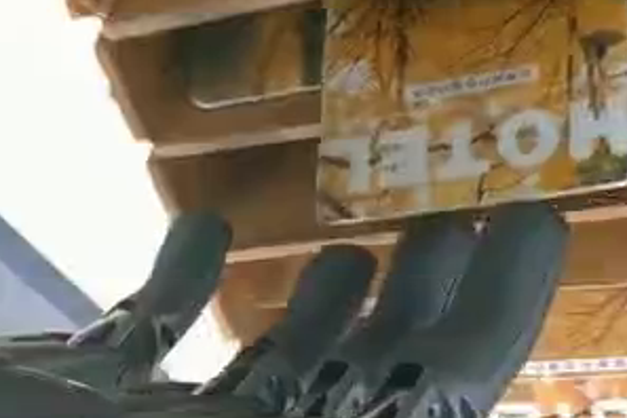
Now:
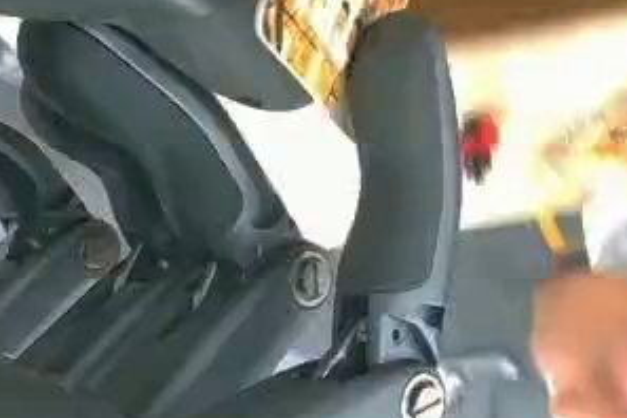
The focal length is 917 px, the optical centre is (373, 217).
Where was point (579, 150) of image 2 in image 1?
out of view
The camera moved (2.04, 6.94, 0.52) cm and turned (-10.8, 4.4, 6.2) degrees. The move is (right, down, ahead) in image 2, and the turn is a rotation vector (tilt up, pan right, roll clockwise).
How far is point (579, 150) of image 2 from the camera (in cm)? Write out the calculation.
Match in image 1: out of view, so can't triangulate
Depth by eye ≈ 54.1 cm
